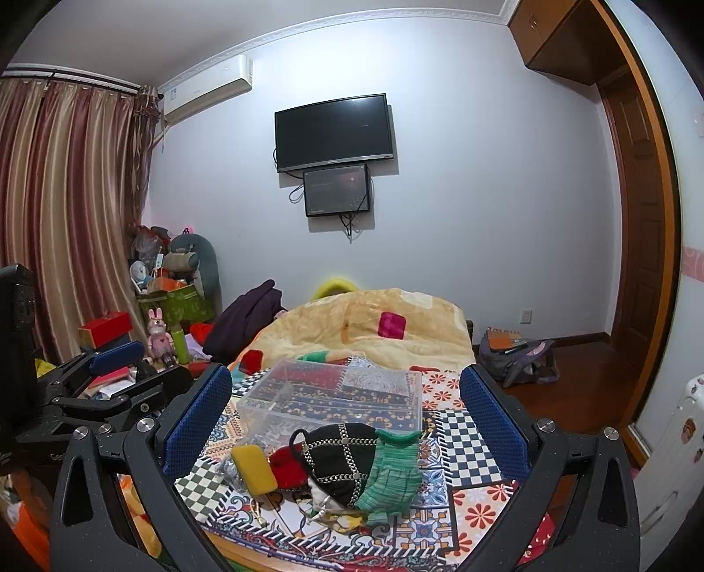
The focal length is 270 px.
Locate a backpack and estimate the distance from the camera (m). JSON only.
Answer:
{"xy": [514, 356], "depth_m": 1.192}

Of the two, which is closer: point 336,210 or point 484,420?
point 484,420

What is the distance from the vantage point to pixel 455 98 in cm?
125.9

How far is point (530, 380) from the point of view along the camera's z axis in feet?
3.837

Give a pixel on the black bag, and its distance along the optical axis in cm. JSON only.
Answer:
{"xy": [339, 458], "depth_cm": 25.6}

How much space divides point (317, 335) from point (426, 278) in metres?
0.951

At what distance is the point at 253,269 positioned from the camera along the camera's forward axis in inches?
70.71

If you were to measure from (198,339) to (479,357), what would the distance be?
1527mm

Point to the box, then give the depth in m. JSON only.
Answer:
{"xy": [335, 396], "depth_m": 0.493}

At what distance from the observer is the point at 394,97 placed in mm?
1335

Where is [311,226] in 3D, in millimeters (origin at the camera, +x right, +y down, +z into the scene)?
(-198, -405, 1647)

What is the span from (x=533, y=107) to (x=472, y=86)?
444mm

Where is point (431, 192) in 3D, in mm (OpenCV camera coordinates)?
(512, -578, 1453)

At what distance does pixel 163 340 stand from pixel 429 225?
1.534 m

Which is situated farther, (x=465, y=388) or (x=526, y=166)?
(x=526, y=166)

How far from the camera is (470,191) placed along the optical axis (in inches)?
55.16

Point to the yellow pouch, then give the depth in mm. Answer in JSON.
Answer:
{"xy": [253, 468], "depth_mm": 246}

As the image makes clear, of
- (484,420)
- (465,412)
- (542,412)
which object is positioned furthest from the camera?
(542,412)

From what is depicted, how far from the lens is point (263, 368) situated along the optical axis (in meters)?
0.776

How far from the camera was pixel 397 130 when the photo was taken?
4.571 feet

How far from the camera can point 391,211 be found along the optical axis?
1.530m
